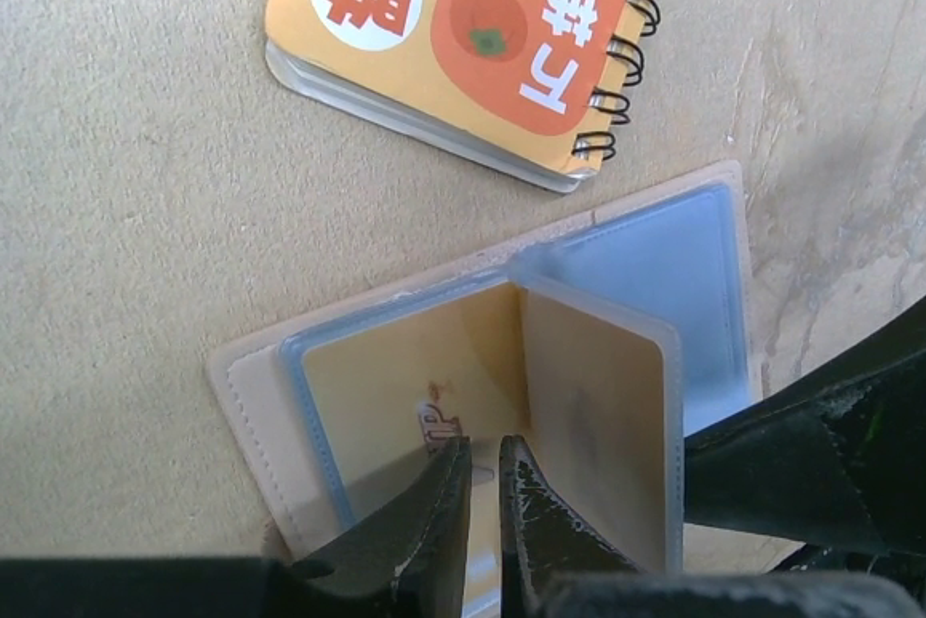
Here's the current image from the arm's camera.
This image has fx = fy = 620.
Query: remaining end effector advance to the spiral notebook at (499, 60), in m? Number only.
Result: 0.056
